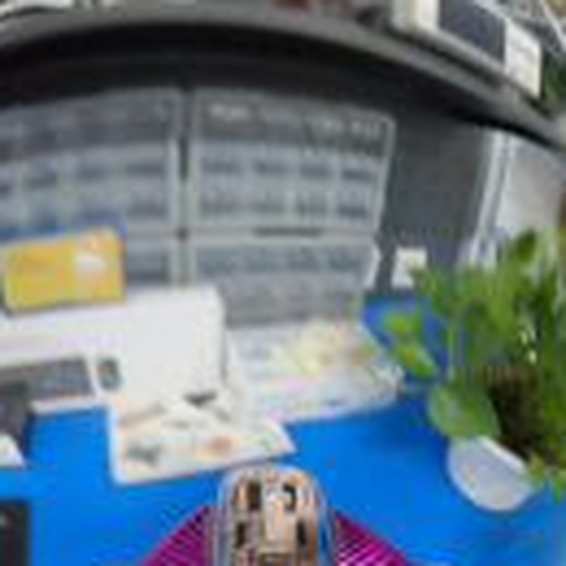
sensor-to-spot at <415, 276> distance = 39.8 centimetres
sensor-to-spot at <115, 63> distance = 46.9 centimetres
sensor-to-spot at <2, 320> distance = 36.3 centimetres
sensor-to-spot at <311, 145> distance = 48.0 centimetres
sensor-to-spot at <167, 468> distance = 36.9 centimetres
